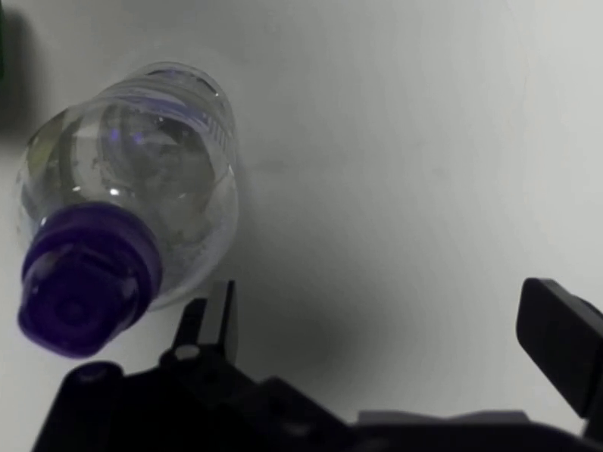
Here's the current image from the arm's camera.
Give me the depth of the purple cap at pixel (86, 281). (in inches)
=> 4.4 in
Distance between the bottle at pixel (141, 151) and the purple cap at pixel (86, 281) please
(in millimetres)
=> 55 mm
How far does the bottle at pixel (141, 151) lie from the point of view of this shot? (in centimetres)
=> 15.4 cm
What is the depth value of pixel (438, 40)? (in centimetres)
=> 34.8 cm
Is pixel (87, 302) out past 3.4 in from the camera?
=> Yes
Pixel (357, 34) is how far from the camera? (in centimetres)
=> 33.9 cm
